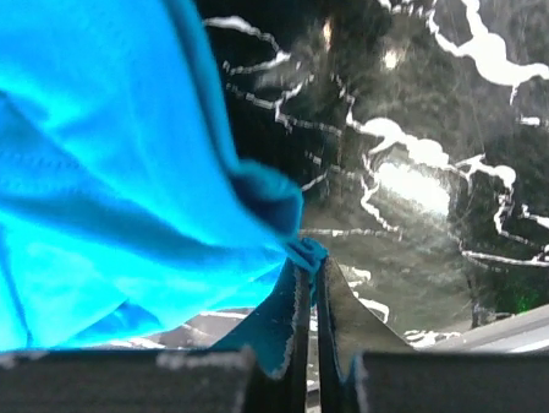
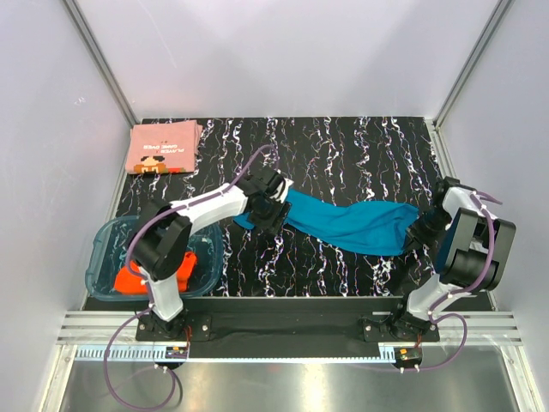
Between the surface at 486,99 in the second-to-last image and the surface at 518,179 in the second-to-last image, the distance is 37mm.
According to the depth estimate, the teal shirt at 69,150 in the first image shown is 130mm from the camera.
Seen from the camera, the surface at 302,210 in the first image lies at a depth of 165mm.
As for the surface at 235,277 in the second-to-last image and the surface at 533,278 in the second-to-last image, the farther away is the surface at 533,278 in the second-to-last image.
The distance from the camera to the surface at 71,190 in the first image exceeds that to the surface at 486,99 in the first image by 24mm.
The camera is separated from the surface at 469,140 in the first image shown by 128mm.
